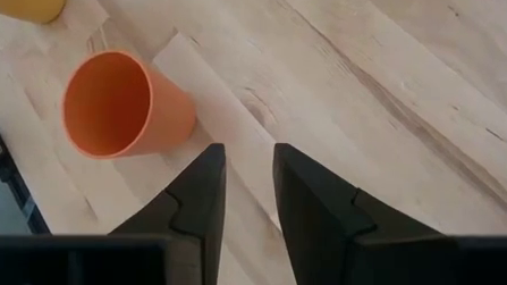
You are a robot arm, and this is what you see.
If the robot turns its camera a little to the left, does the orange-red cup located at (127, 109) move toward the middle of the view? yes
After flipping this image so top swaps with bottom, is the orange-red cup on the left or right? left
